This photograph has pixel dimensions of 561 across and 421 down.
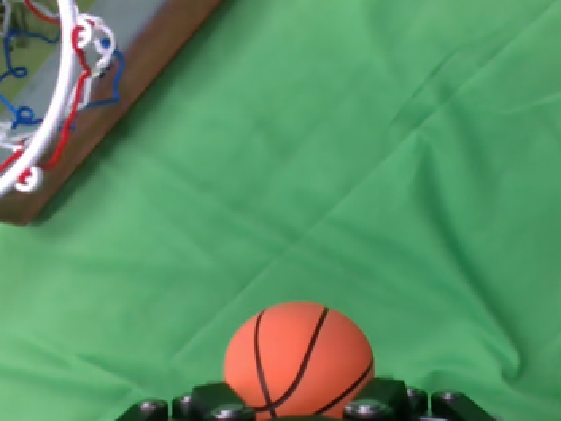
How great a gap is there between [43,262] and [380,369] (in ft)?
0.86

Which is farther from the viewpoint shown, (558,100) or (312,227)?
(312,227)

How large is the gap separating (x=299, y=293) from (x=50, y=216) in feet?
0.64

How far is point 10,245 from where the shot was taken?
0.55m

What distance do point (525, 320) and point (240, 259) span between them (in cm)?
20.6

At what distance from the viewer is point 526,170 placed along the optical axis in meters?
0.48

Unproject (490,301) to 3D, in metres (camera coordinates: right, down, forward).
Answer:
(0.147, 0.063, 0.498)

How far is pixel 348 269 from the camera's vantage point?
1.682ft

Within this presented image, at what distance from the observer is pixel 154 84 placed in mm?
511

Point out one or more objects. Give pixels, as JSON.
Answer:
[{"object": "ball", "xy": [297, 363]}]

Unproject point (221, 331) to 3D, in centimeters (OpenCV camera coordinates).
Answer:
(-4.3, 9.0, 53.7)

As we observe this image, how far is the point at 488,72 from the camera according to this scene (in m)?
0.47

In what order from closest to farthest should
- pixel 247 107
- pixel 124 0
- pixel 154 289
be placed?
pixel 124 0 → pixel 247 107 → pixel 154 289

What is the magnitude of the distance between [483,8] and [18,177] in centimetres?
31.7

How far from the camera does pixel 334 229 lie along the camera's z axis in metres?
0.51

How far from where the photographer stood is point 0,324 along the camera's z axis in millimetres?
566

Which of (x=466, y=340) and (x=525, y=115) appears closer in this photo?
(x=525, y=115)

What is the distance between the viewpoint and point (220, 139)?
0.51m
